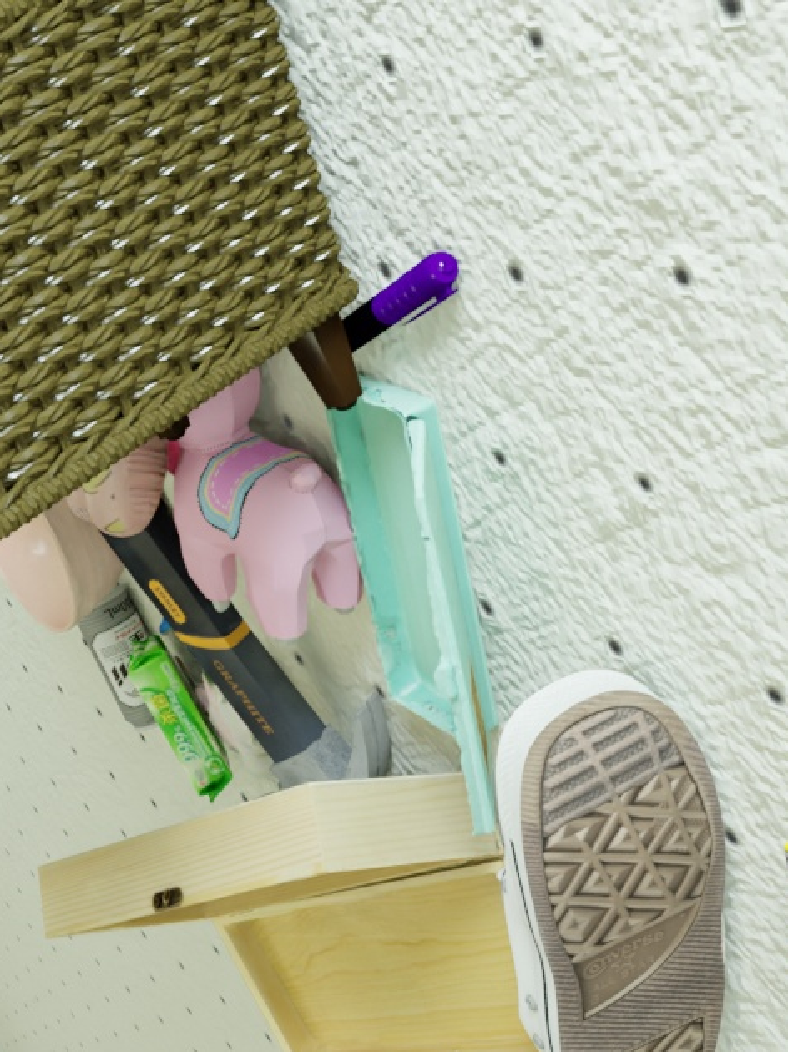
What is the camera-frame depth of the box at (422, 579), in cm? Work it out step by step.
Edges: (381, 382), (474, 828)
Physical size across the view ~ 21.0 cm
Size in pixels = sqrt((474 - 381)**2 + (828 - 382)**2) = 456 px
Focal length ~ 1530 px
Distance from the camera = focal length * physical size / size in pixels = 1530 * 21.0 / 456 = 70.5 cm
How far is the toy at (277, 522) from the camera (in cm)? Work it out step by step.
Edges: (208, 398), (350, 610)
Physical size across the view ~ 13.1 cm
Size in pixels = sqrt((350 - 208)**2 + (610 - 398)**2) = 255 px
Distance from the camera = focal length * physical size / size in pixels = 1530 * 13.1 / 255 = 78.6 cm
